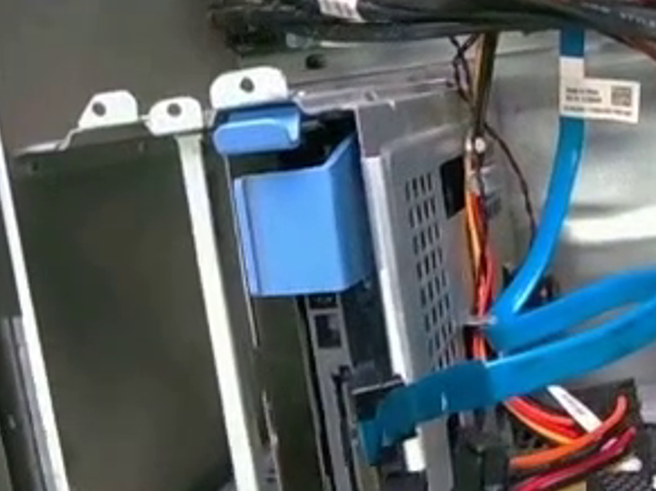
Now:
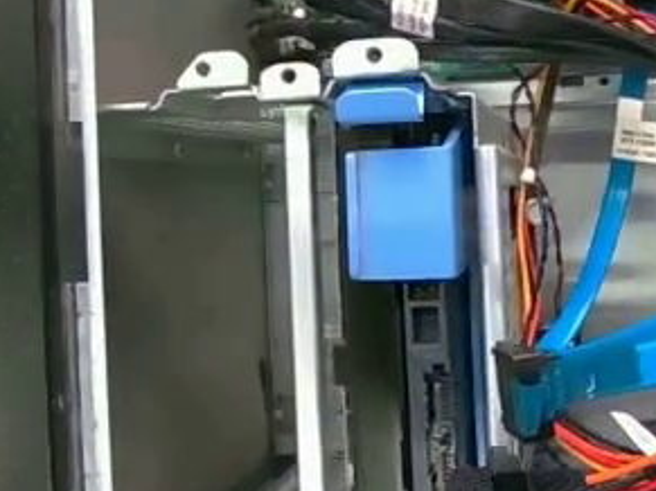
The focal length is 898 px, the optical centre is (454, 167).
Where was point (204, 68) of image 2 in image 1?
[99, 109]
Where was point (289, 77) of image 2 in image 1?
[175, 112]
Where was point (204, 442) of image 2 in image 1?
[202, 409]
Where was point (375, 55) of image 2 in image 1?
[248, 85]
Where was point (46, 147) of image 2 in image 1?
out of view
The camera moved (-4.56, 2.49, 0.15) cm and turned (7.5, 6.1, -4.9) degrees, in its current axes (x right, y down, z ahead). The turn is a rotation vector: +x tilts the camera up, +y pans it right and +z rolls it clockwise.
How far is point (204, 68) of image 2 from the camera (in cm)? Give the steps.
Same point in image 1: (99, 109)
Lens distortion: small
Corrected for the turn = (99, 109) rotated by (-7.5, -6.1, 4.9) degrees = (-14, 191)
Parallax in x = -14 − 204 = -218 px
Pixels from centre = -14 − 454 = -468 px
Depth = (focal length × move right − pixels from centre × move ahead) ÷ parallax = (898 × (-4.56) − (-468) × 0.15) ÷ (-218) = (-4094.88 − (-70.2)) ÷ (-218) = -4024.68 ÷ (-218) = 18.5 cm
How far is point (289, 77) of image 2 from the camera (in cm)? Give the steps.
Same point in image 1: (175, 112)
Lens distortion: small
Corrected for the turn = (175, 112) rotated by (-7.5, -6.1, 4.9) degrees = (68, 201)
Parallax in x = 68 − 289 = -221 px
Pixels from centre = 68 − 454 = -386 px
Depth = (focal length × move right − pixels from centre × move ahead) ÷ parallax = (898 × (-4.56) − (-386) × 0.15) ÷ (-221) = (-4094.88 − (-57.9)) ÷ (-221) = -4036.98 ÷ (-221) = 18.3 cm
